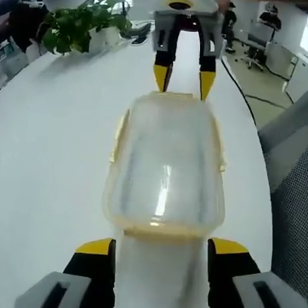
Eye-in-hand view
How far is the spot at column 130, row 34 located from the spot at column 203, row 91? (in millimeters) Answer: Close to 747 millimeters.
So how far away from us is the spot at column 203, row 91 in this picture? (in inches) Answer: I'd estimate 8.0 inches.
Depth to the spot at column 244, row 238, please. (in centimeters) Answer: Around 16.5 centimeters.
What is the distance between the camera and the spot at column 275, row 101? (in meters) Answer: 1.751 meters or so.
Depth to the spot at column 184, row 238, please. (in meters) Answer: Roughly 0.172 meters from the viewpoint.
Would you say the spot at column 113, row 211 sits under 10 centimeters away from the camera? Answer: nope
